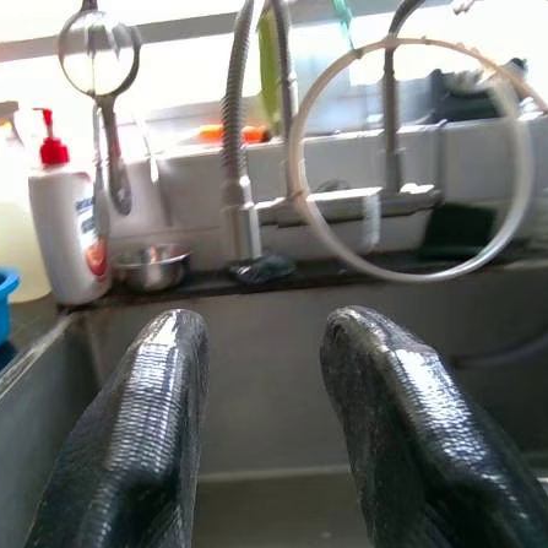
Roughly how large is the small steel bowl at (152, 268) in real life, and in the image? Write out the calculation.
True size ≈ 8.0 cm
Edges: (115, 273), (188, 264)
Size in the image = √((188 - 115)² + (273 - 264)²) = 74 px
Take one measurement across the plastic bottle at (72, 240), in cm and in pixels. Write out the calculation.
True size ≈ 16.8 cm
Edges: (47, 136), (88, 301)
Size in the image = √((88 - 47)² + (301 - 136)²) = 170 px
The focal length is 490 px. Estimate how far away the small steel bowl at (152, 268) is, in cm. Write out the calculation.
Depth = focal length · true size / size in the image = 490 · 8.0 / 74 = 53.0 cm
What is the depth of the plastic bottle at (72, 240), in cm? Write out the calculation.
Depth = focal length · true size / size in the image = 490 · 16.8 / 170 = 48.4 cm
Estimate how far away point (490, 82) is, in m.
0.500
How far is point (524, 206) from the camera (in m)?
0.476
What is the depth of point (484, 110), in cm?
51.1
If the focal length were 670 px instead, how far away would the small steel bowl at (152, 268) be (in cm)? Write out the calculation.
Depth = focal length · true size / size in the image = 670 · 8.0 / 74 = 72.4 cm
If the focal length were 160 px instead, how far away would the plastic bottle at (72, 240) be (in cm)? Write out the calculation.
Depth = focal length · true size / size in the image = 160 · 16.8 / 170 = 15.8 cm
